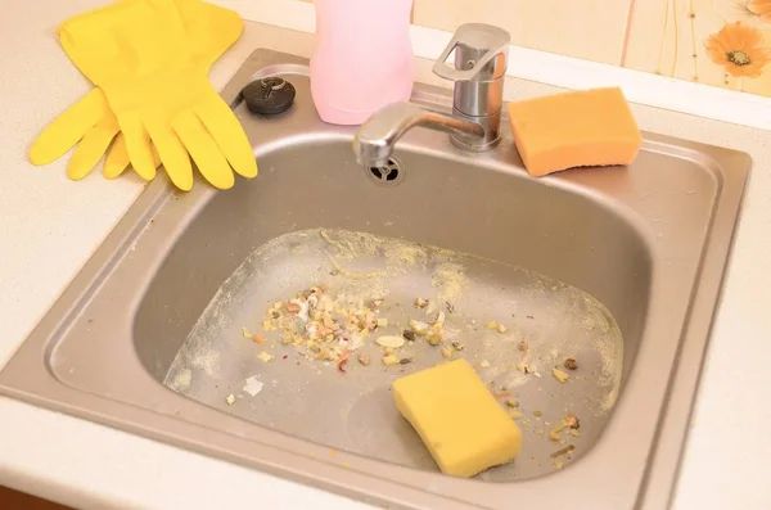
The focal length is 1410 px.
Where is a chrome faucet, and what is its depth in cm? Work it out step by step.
Position in the image: (465, 102)
Edge pixels: (360, 163), (510, 39)
Span in pixels = sqrt((510 - 360)^2 + (163 - 39)^2) = 195 px
Physical span ≈ 14.9 cm
Depth = focal length * physical span / span in pixels = 1410 * 14.9 / 195 = 107.7 cm
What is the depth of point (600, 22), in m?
1.169
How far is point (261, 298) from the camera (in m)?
1.166
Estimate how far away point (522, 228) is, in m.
1.145
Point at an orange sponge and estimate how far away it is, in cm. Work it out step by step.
Position in the image: (575, 130)
Edge pixels: (513, 132), (638, 129)
Span in pixels = sqrt((638 - 513)^2 + (132 - 129)^2) = 125 px
Physical span ≈ 9.8 cm
Depth = focal length * physical span / span in pixels = 1410 * 9.8 / 125 = 110.5 cm
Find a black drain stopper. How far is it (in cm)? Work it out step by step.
Position in the image: (269, 95)
Edge pixels: (242, 96), (296, 93)
Span in pixels = sqrt((296 - 242)^2 + (96 - 93)^2) = 54 px
Physical span ≈ 4.5 cm
Depth = focal length * physical span / span in pixels = 1410 * 4.5 / 54 = 117.5 cm
